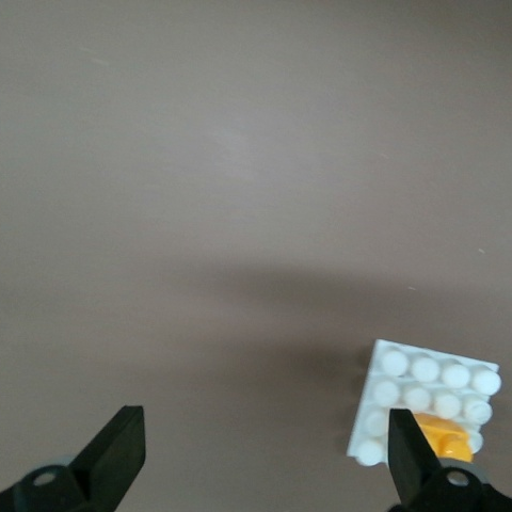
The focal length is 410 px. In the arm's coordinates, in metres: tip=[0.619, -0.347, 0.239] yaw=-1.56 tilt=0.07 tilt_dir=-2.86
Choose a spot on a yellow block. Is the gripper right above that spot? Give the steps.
Yellow block: at (449, 436)
Going straight down, the gripper lands at: (279, 283)
Error right in the image ~ 0.156 m
Error up in the image ~ -0.138 m
Image right, in the arm's axes = (cos(yaw), sin(yaw)) = (cos(-1.56), sin(-1.56)) = (0.011, -1.000)
Image up, in the arm's axes = (-sin(yaw), cos(yaw)) = (1.000, 0.011)
Move = error right * image right + error up * image up = 0.156 * (0.011, -1.000) + (-0.138) * (1.000, 0.011) = (-0.136, -0.158) m
New position = tip + move = (0.619, -0.347) + (-0.136, -0.158) = (0.483, -0.505) m
Distance to move = sqrt((-0.136)**2 + (-0.158)**2) = 0.208 m
Lined up (within 0.02 m)? 0.208 >= 0.02, so no
